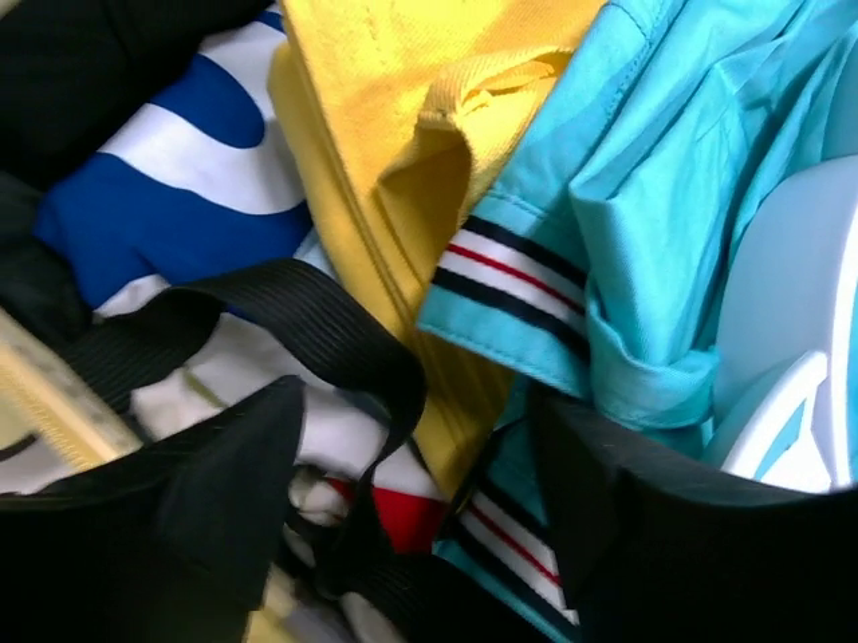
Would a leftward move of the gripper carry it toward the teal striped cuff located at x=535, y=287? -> No.
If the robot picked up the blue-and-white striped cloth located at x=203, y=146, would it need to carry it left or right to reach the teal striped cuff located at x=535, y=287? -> right
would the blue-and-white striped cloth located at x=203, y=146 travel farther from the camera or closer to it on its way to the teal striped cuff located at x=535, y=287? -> closer
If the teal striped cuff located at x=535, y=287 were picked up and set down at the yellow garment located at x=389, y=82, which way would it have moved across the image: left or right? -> left
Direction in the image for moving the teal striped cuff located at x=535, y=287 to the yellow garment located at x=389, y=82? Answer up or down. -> up
